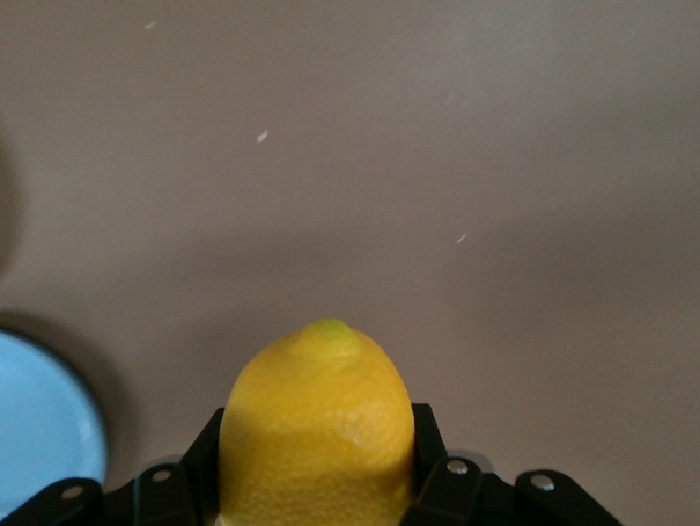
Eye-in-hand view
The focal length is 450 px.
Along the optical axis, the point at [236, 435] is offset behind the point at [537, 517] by 1 inch.
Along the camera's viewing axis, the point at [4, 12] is 11 inches out.
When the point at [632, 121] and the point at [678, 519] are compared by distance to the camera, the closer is the point at [632, 121].
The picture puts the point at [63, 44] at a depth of 12 inches.
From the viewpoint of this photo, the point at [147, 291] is 13 inches away.
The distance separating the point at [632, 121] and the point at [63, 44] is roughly 15 inches.
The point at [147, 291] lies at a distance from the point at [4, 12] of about 8 inches.
